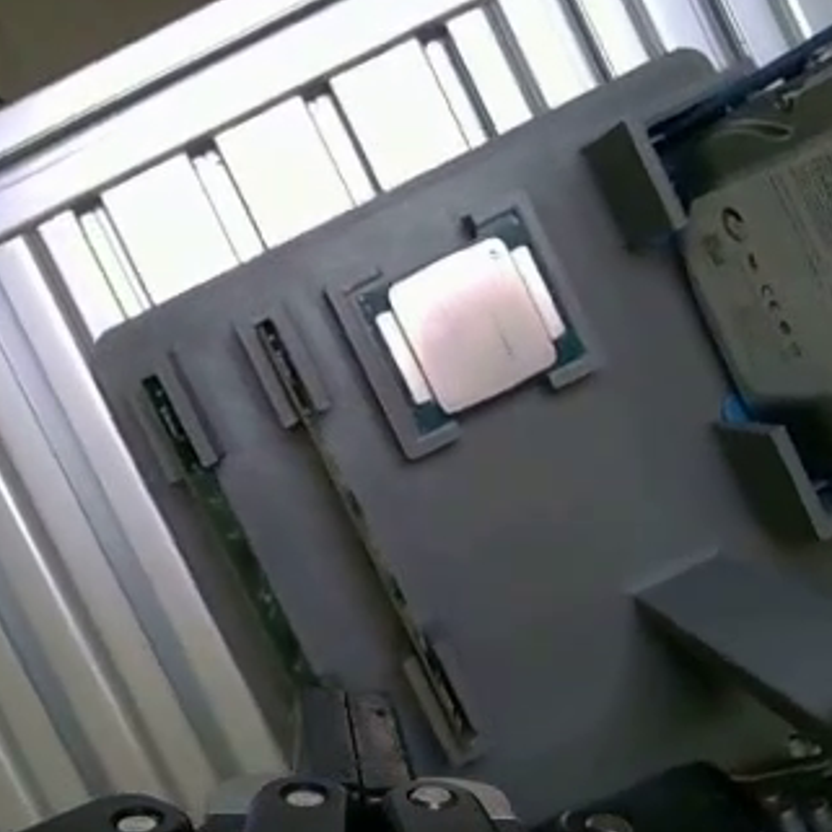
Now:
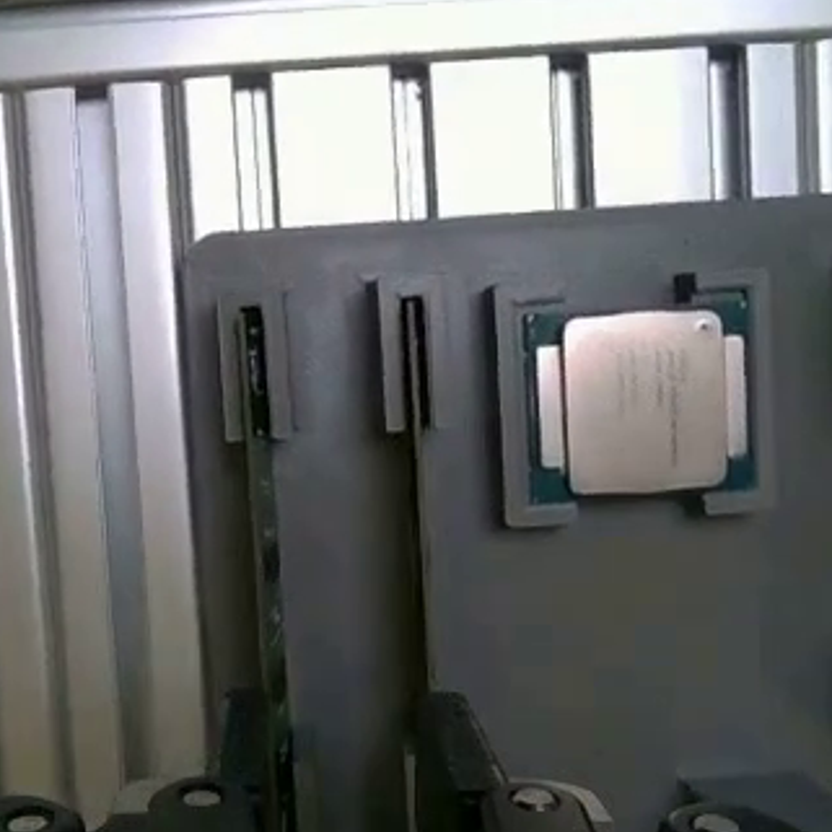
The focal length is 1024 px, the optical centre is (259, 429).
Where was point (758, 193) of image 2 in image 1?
[502, 128]
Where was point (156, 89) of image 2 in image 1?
[20, 242]
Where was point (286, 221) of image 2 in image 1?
[157, 299]
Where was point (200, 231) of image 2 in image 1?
[96, 334]
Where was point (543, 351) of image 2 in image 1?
[380, 318]
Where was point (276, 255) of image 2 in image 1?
[159, 328]
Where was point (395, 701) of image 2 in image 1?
[387, 625]
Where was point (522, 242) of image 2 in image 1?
[335, 243]
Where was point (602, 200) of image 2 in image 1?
[387, 185]
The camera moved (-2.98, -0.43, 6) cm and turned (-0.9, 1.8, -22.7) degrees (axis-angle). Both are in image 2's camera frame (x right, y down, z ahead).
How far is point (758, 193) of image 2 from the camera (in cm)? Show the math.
In image 1: (502, 128)
Lens distortion: small
Without the rotation = (502, 128) rotated by (0.9, -1.8, 22.7) degrees = (570, 224)
Shift in x = 570 - 758 = -188 px
Pixels from centre = 570 - 259 = 311 px
Depth = (focal length × move right - pixels from centre × move ahead) / shift = (1024 × (-2.98) - 311 × 6) / (-188) = (-3051.52 - 1866) / (-188) = -4917.52 / (-188) = 26.2 cm
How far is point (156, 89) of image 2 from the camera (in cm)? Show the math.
In image 1: (20, 242)
Lens distortion: small
Without the rotation = (20, 242) rotated by (0.9, -1.8, 22.7) degrees = (81, 139)
Shift in x = 81 - 156 = -75 px
Pixels from centre = 81 - 259 = -178 px
Depth = (focal length × move right - pixels from centre × move ahead) / shift = (1024 × (-2.98) - (-178) × 6) / (-75) = (-3051.52 - (-1068)) / (-75) = -1983.52 / (-75) = 26.4 cm
